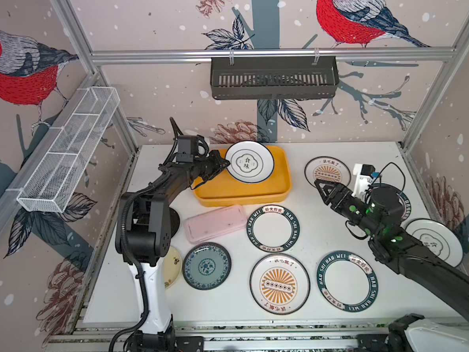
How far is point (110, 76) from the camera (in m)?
1.017
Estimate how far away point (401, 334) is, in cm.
65.2
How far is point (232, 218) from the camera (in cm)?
98.1
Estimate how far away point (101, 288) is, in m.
0.866
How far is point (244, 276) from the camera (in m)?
0.865
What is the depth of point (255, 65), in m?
0.953
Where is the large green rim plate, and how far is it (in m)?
(347, 281), 0.856 m
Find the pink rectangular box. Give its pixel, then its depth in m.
(225, 220), 0.979 m
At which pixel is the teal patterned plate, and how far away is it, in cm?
(206, 266), 89.3 cm
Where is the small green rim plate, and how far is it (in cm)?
(271, 228), 97.4 cm
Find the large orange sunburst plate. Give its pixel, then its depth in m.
(280, 285), 0.852 m
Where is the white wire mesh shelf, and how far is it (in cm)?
(49, 190), 70.3 cm
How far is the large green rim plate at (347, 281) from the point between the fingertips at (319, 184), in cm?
31.4
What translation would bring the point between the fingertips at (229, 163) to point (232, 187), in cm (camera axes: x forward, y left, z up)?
-3.7, -1.4, -8.1
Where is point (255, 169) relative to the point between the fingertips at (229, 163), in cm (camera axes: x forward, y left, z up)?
0.6, -9.0, -2.2
